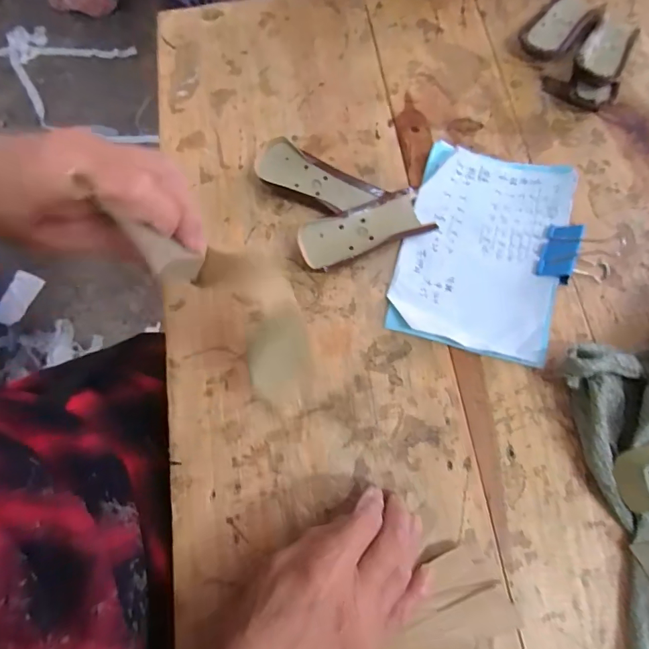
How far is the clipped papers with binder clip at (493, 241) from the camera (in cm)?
34.9
